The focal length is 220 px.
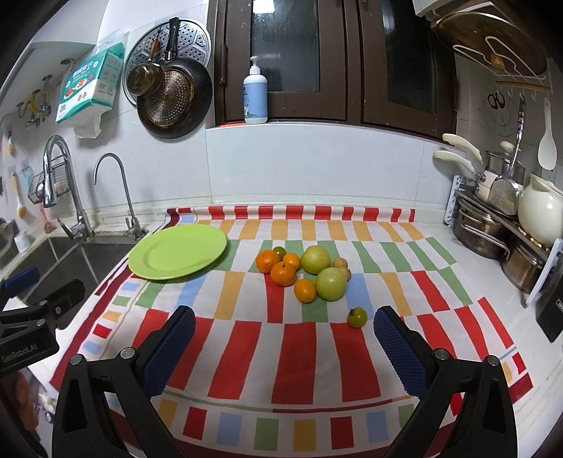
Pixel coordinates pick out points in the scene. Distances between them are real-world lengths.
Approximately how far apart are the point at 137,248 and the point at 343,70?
2.252 feet

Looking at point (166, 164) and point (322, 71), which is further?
point (166, 164)

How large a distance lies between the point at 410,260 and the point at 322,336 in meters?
0.271

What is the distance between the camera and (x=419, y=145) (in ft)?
1.540

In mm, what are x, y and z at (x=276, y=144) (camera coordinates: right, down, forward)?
(-21, -240, 495)

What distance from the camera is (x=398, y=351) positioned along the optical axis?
2.97 inches

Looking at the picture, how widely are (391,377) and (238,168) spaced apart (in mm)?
539

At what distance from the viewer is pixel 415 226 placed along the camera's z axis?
1.737 feet

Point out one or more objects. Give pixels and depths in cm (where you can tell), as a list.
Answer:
- pump bottle [255,93]: 43.3 cm
- white teapot [540,215]
- empty lime-green plate [178,251]: 42.7 cm

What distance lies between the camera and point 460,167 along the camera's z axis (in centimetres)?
48.5

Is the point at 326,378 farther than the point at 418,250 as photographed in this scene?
No

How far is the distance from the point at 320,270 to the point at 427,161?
0.464m

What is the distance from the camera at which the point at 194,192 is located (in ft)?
1.843

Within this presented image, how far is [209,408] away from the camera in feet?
0.557

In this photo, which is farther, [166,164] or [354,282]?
[166,164]

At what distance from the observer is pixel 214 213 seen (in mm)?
567

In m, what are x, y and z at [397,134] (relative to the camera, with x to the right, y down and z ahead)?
(0.301, -0.288, 0.468)

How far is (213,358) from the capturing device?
227 millimetres
